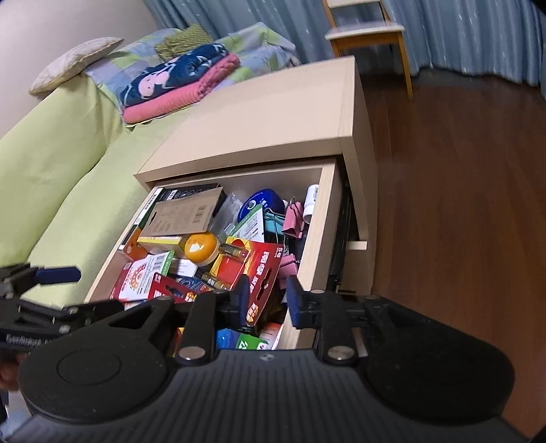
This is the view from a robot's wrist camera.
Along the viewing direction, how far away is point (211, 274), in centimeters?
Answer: 29cm.
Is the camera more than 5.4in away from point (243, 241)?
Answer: Yes.
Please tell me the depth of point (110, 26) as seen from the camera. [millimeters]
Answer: 1123mm.
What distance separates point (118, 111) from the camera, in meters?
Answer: 1.03m.
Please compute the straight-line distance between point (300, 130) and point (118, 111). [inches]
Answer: 45in.
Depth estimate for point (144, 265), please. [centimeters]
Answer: 35cm.
